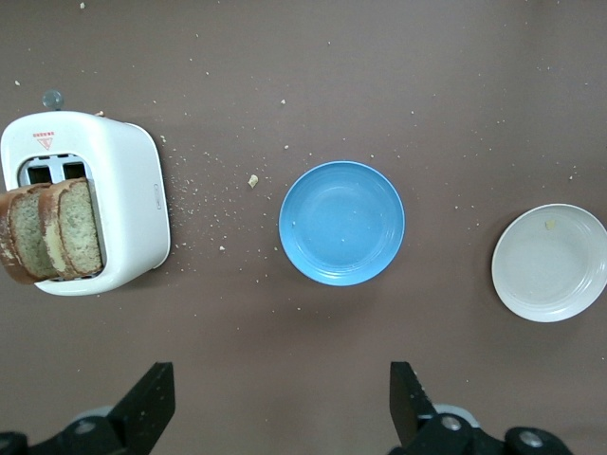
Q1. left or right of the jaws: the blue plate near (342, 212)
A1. right

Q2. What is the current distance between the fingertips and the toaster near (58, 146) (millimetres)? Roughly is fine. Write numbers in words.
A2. four hundred twelve millimetres

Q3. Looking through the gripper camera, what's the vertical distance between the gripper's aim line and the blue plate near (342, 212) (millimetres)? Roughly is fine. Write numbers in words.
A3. fifty-four millimetres up

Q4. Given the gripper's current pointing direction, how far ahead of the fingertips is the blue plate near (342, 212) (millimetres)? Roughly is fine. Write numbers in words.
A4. four hundred thirty-four millimetres

